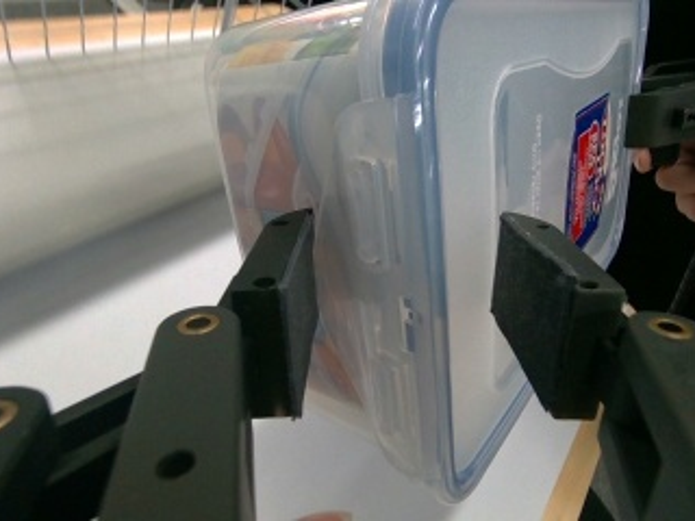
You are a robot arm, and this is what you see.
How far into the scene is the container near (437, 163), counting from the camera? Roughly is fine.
10 centimetres.
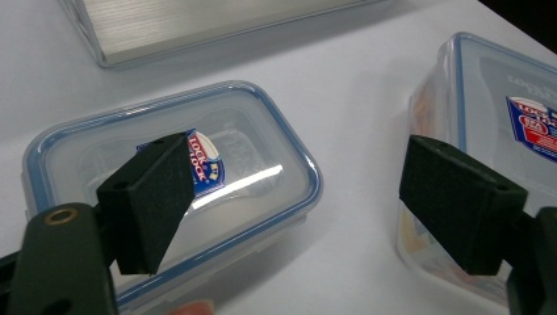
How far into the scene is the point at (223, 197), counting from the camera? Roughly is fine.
13 centimetres.
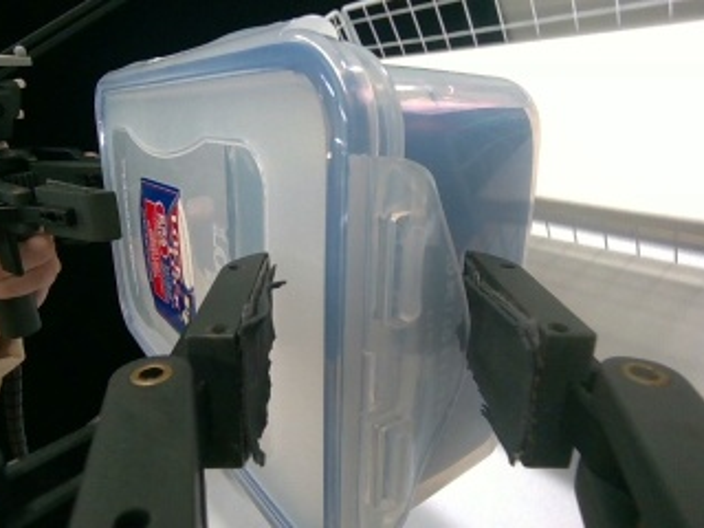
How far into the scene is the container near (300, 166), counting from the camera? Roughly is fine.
9 centimetres.
